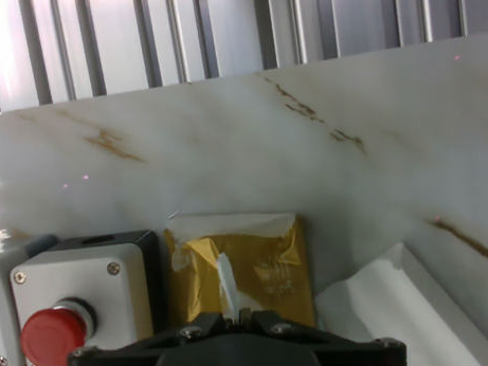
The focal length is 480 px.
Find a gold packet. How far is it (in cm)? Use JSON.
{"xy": [259, 238], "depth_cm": 28.7}
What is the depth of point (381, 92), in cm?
31.1
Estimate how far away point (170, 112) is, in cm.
32.7
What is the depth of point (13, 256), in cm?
29.9
